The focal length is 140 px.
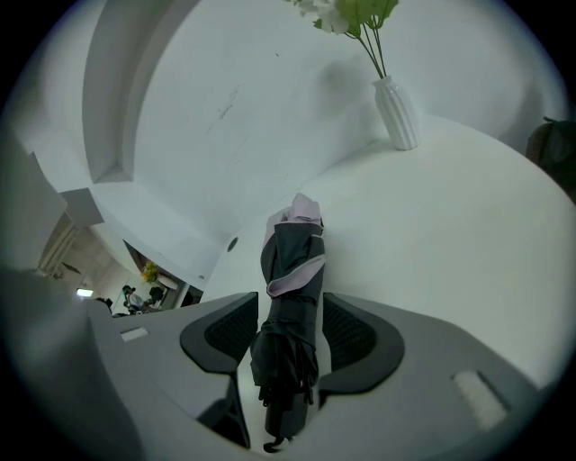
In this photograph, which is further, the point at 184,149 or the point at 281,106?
the point at 184,149

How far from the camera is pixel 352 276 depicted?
14.0cm

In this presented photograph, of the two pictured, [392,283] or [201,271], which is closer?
[392,283]

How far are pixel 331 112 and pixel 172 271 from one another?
107.7 centimetres

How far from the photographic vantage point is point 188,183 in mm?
417

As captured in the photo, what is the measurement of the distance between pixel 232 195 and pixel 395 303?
484 mm

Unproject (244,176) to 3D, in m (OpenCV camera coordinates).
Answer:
(-0.135, -0.155, 0.382)

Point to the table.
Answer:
(450, 252)

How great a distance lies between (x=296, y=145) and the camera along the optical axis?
0.988 feet

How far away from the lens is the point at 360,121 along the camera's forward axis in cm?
23.5

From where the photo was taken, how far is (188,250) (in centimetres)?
58.0

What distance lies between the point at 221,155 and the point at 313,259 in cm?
38.5

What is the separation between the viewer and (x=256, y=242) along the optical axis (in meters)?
0.363

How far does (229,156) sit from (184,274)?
0.682 metres

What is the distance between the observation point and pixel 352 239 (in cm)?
17.0

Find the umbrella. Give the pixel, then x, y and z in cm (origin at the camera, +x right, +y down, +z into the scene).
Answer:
[293, 270], at (0.4, 3.6, 11.3)

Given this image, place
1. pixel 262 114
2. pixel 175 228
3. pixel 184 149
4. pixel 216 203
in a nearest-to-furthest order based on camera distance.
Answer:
pixel 262 114 < pixel 184 149 < pixel 216 203 < pixel 175 228

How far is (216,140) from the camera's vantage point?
11.98 inches

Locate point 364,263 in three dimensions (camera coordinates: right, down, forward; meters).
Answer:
(0.085, 0.039, 0.139)
